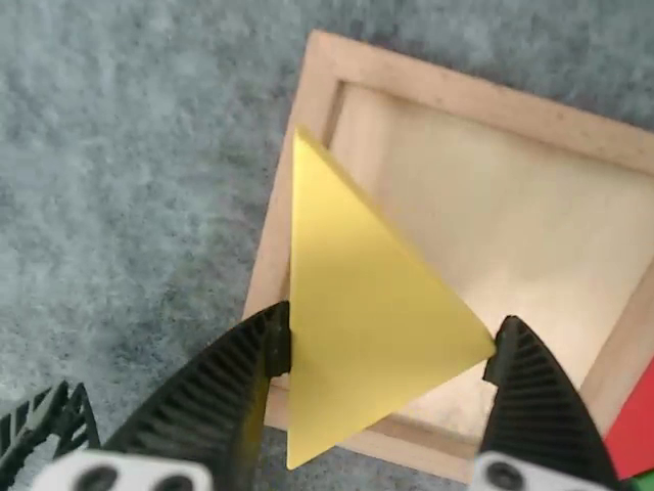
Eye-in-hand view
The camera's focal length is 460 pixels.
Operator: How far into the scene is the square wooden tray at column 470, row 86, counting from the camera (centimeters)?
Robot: The square wooden tray at column 470, row 86 sits about 12.8 centimeters away.
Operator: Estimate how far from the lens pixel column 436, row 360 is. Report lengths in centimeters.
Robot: About 11.4 centimeters from the camera.
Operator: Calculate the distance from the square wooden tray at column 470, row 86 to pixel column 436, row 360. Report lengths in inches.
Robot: They're about 2.9 inches apart.
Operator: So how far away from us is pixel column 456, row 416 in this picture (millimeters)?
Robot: 161 millimeters from the camera.
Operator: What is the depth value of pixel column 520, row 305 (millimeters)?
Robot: Roughly 147 millimeters from the viewpoint.
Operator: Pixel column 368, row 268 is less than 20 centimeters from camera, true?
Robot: Yes
